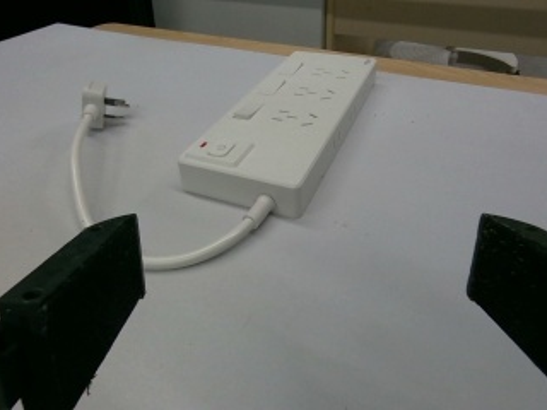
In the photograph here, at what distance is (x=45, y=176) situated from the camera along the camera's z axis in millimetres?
277

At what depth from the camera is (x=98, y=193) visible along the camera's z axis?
0.844 feet

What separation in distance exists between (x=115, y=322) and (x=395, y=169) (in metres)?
0.223

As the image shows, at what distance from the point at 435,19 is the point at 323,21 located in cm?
40.8

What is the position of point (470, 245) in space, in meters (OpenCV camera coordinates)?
(0.109, 0.022, 0.204)

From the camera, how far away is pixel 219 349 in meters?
0.165

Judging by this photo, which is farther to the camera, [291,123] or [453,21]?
[453,21]

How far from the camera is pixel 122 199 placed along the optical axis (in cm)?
25.1

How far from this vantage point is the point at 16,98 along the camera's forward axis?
1.298ft

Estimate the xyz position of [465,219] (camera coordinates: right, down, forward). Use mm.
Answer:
(114, 9, 220)

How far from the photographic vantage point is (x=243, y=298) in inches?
7.29

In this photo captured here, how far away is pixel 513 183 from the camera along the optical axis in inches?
9.57

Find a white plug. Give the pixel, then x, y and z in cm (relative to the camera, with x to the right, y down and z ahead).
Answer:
(98, 103), at (-14.8, -8.6, 31.1)

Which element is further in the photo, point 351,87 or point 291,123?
point 351,87

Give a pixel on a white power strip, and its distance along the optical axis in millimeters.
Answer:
(286,128), 263 millimeters

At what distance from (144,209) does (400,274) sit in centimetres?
16.1

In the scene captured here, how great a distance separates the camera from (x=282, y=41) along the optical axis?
5.197 ft

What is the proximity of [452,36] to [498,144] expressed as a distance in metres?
1.290

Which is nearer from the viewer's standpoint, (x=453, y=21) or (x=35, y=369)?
(x=35, y=369)
